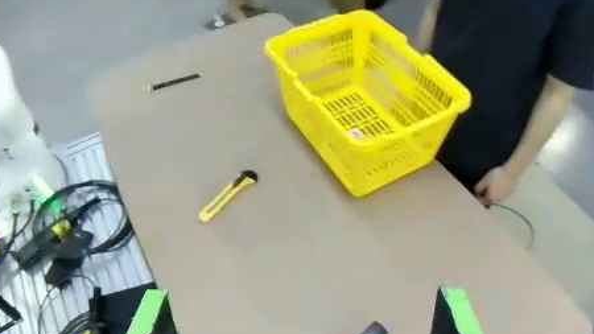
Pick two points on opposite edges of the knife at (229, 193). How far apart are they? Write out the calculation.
True size ≈ 14.5 cm
Edge pixels: (199, 219), (255, 172)
Size in the image = √((255 - 199)² + (219 - 172)²) = 73 px
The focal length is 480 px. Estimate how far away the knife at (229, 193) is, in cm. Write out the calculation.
Distance = focal length × true size / size in the image = 480 × 14.5 / 73 = 95.3 cm
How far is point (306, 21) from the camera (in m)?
2.918
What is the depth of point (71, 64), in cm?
274.8
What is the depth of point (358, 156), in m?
0.772
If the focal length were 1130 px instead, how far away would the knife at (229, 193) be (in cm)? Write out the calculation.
Distance = focal length × true size / size in the image = 1130 × 14.5 / 73 = 224.5 cm
